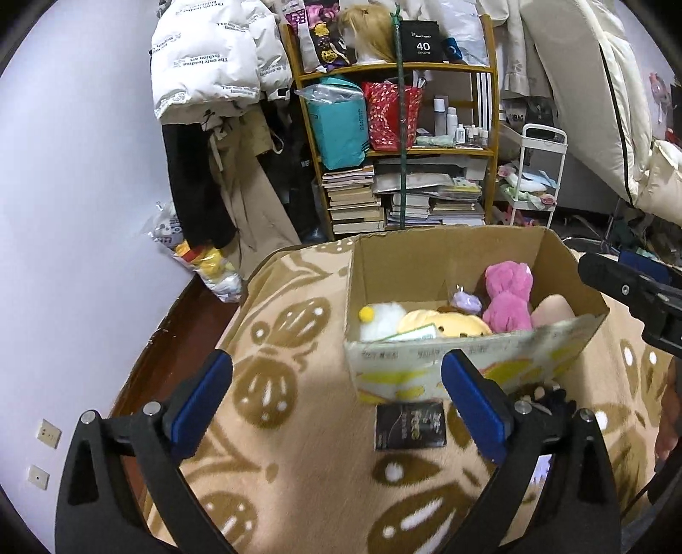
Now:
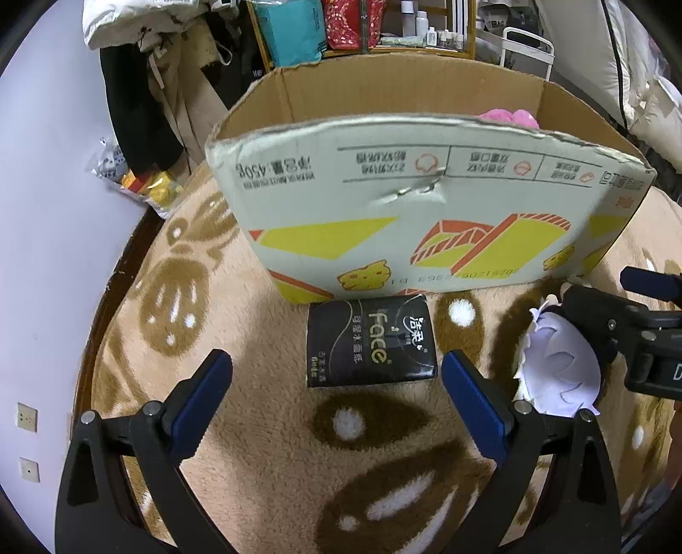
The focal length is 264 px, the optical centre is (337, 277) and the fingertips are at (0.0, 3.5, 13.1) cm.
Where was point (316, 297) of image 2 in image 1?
[381, 401]
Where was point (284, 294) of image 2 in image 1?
[360, 398]
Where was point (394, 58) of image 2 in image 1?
[437, 232]
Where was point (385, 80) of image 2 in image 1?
[429, 247]
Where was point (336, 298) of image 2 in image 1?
[392, 402]
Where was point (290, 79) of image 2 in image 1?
[366, 245]
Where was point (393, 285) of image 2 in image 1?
[425, 395]
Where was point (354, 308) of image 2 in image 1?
[403, 409]
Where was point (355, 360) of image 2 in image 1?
[402, 437]
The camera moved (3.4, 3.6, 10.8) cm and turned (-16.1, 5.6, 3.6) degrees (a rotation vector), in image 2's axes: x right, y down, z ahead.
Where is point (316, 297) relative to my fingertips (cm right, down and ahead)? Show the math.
Match in image 1: (381, 401)
Lens distortion: too large to triangulate
Estimated depth ~ 15.2 cm
Right of the camera = (x - centre x) * depth / focal length = (316 - 337) * 15.2 / 264 = -1.2 cm
Down from the camera = (y - centre y) * depth / focal length = (297 - 277) * 15.2 / 264 = 1.2 cm
From the fingertips = (right, down, depth) - fingertips = (-1.2, 1.2, 15.2) - (0.0, 3.5, 13.1) = (-1.2, -2.3, 2.1) cm
If I closed now, would that point be between the fingertips? no
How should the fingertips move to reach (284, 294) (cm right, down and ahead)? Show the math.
Match in image 1: (360, 398)
Lens distortion: too large to triangulate
Estimated depth ~ 15.2 cm
Right of the camera = (x - centre x) * depth / focal length = (284 - 337) * 15.2 / 264 = -3.1 cm
Down from the camera = (y - centre y) * depth / focal length = (294 - 277) * 15.2 / 264 = 1.0 cm
From the fingertips = (right, down, depth) - fingertips = (-3.1, 1.0, 15.2) - (0.0, 3.5, 13.1) = (-3.1, -2.5, 2.1) cm
If I closed now, would that point be between the fingertips? no
